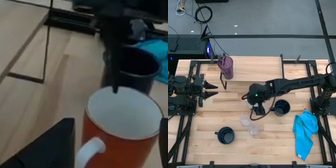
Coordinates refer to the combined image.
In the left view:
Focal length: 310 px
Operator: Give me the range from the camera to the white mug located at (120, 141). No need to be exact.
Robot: ~34 cm
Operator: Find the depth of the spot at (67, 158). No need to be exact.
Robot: ~9 cm
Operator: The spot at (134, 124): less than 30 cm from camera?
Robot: No
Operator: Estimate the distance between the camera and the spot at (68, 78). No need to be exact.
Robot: ~62 cm
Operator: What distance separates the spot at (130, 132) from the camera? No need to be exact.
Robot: ~34 cm
